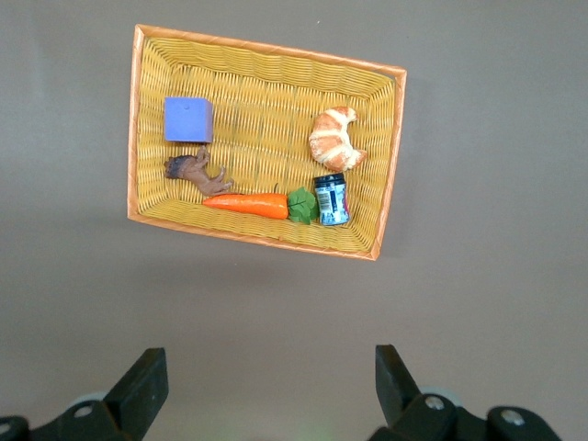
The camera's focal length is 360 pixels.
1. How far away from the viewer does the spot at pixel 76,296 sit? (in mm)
approximately 626mm
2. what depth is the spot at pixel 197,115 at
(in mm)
approximately 521mm
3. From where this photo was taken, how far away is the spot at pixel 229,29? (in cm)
approximately 56.3cm
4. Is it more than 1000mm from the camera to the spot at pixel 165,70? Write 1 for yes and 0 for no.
0
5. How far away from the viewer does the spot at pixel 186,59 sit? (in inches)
approximately 21.5in
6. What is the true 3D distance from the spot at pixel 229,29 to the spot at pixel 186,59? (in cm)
approximately 8.5cm
